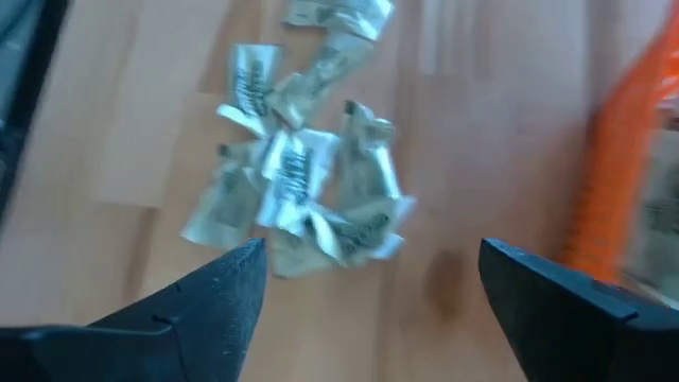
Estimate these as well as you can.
In this image, the orange bin located at (x=626, y=122) sits on the gripper's right.
Lining the jaws up with the sweetener packet located at (x=354, y=16) requires a translation of 0 centimeters left and 8 centimeters up.
Ignoring sideways offset, the orange bin located at (x=626, y=122) is ahead of the fingertips along the gripper's axis by 4 centimeters.
The picture puts the sweetener packet located at (x=354, y=16) at a depth of 19 centimeters.
